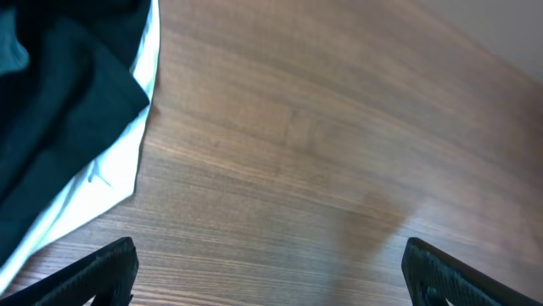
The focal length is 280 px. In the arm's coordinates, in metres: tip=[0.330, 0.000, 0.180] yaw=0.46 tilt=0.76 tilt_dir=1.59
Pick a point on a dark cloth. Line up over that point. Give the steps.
Dark cloth: pixel (74, 98)
Spot straight below the gripper: (195, 226)
Gap right in the image ≈ -0.107 m
Gap up in the image ≈ 0.101 m
Image right, in the arm's axes = (cos(yaw), sin(yaw)) = (cos(0.46), sin(0.46)) = (0.896, 0.444)
Image up, in the arm's axes = (-sin(yaw), cos(yaw)) = (-0.444, 0.896)
Move = gap right × image right + gap up × image up = -0.107 × (0.896, 0.444) + 0.101 × (-0.444, 0.896) = (-0.141, 0.043) m
Target = tip + move = (0.330, 0.000) + (-0.141, 0.043) = (0.189, 0.043) m
Distance to move = √((-0.141)² + 0.043²) = 0.147 m
Lined up before moving (within 0.02 m)? 0.147 ≥ 0.02, so no
